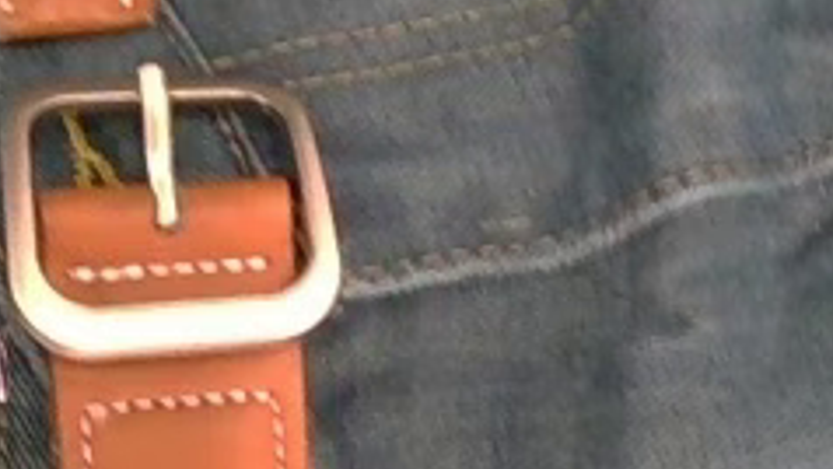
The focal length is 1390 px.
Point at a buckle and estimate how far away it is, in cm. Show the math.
Position in the image: (68, 327)
Opposite edges: (7, 222), (328, 196)
Apparent size = sqrt((328 - 7)^2 + (222 - 196)^2) = 322 px
True size: about 3.8 cm
Depth = focal length * true size / apparent size = 1390 * 3.8 / 322 = 16.4 cm
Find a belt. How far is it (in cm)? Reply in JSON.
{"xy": [169, 299], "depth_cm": 16.3}
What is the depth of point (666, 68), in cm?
19.9
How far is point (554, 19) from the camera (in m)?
0.20
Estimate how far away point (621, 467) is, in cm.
18.7
